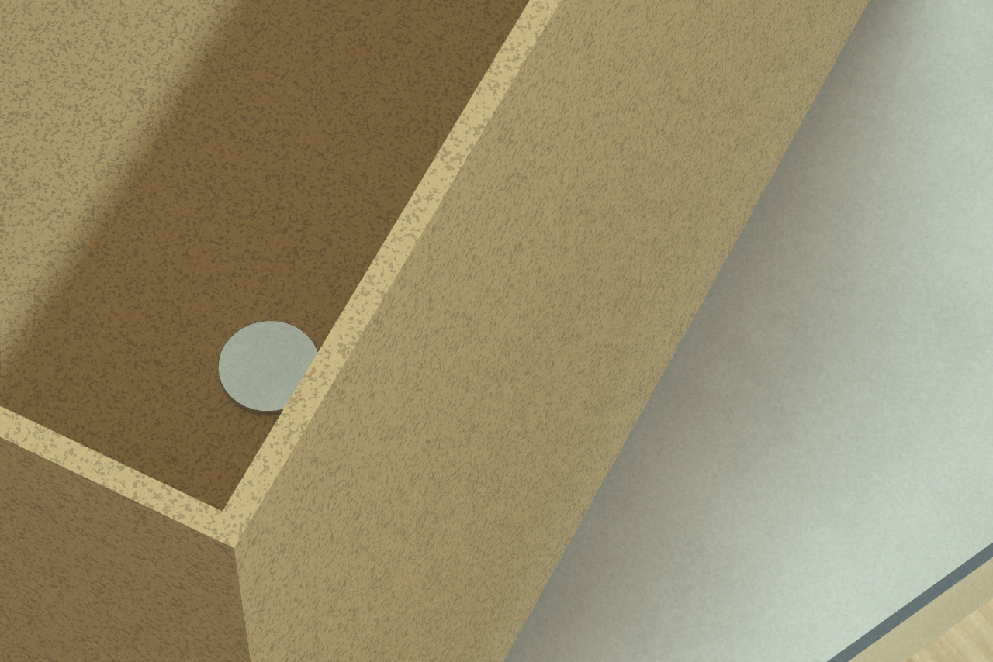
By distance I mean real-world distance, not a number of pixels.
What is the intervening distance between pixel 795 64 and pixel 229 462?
0.142 meters

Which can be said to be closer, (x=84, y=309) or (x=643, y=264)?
(x=643, y=264)

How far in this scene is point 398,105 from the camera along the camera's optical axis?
0.829 metres

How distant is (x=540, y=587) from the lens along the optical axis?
0.776 metres

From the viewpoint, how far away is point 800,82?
80.9cm

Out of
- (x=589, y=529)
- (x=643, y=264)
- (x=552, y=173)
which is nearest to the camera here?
(x=552, y=173)

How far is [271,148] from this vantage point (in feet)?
2.704

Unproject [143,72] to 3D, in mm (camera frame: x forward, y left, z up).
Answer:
(833, 76, 56)

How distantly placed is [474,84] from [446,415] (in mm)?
210

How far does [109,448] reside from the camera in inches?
31.15

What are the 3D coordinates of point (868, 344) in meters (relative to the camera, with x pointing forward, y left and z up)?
(0.806, -0.078, -0.003)

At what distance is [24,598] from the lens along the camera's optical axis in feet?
1.990

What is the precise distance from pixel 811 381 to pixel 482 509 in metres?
0.131

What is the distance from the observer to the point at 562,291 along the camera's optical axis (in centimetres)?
67.6

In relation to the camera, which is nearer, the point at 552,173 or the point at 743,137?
the point at 552,173

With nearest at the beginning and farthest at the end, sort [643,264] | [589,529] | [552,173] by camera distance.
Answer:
[552,173] → [643,264] → [589,529]

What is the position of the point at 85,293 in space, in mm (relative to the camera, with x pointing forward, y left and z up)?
(808, 86, 8)

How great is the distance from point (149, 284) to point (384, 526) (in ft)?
0.646

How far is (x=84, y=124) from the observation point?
82.7 cm

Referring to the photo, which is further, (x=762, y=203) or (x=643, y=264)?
(x=762, y=203)

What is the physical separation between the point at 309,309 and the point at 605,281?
116mm

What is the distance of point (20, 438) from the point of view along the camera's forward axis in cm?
55.1
